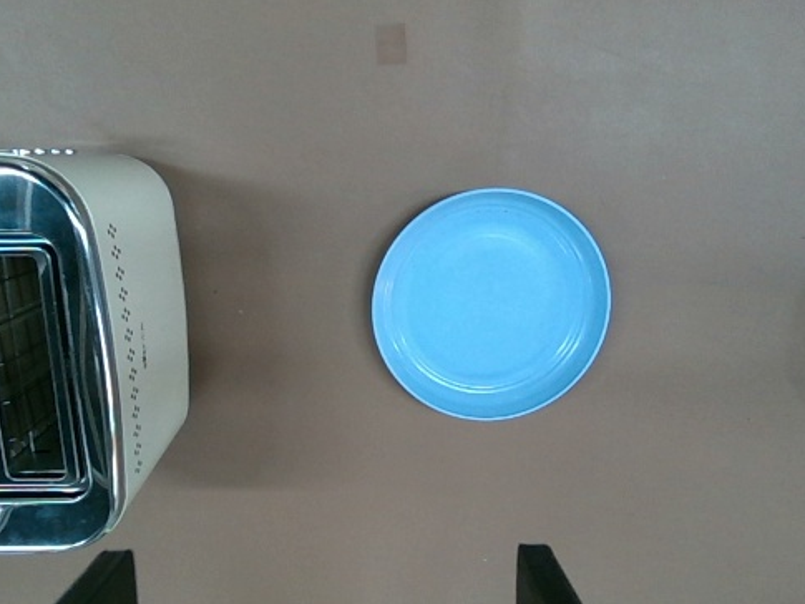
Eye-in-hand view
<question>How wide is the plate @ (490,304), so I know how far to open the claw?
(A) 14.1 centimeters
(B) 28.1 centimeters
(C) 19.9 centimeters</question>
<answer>C</answer>
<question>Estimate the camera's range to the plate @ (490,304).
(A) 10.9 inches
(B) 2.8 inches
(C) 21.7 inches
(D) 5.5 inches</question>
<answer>C</answer>
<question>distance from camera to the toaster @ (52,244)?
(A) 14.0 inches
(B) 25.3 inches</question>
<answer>A</answer>
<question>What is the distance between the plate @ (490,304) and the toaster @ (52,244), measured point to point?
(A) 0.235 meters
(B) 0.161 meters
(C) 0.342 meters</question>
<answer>C</answer>
